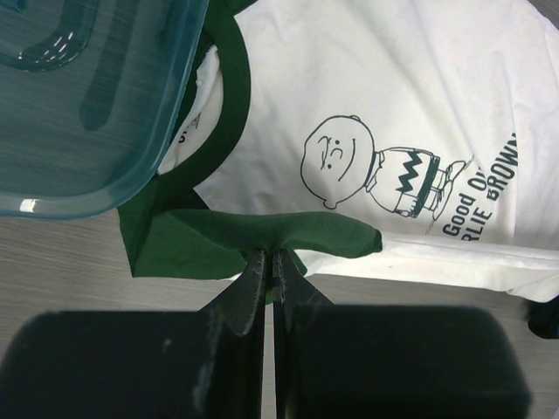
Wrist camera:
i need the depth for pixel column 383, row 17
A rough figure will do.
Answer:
34 cm
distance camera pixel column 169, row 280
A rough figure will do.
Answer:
36 cm
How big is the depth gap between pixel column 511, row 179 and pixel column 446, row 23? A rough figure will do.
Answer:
9 cm
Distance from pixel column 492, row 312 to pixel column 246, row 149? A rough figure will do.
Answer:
47 cm
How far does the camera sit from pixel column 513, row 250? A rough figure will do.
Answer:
45 cm
